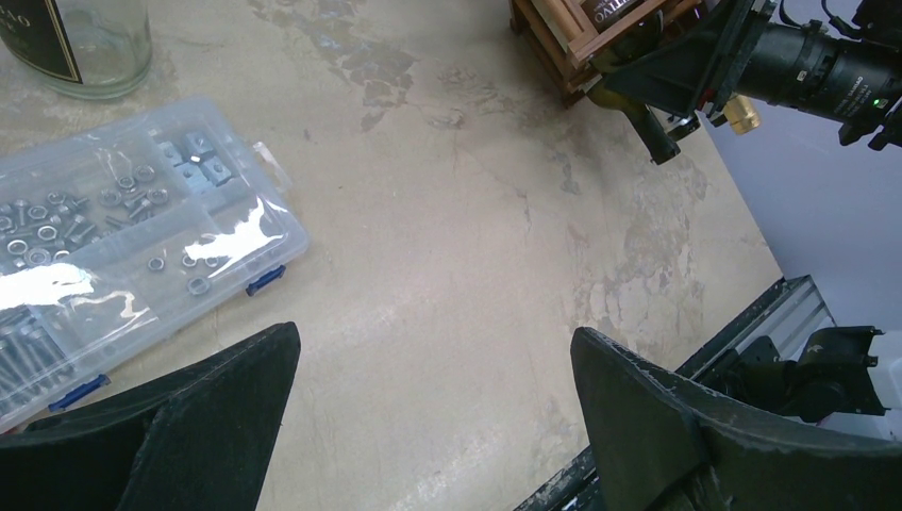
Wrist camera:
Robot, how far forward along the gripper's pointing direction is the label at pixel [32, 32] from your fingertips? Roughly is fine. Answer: around 19 centimetres
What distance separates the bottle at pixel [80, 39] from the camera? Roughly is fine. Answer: around 28 centimetres
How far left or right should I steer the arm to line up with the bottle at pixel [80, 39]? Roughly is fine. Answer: left 22 centimetres
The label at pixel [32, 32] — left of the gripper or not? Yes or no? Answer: yes
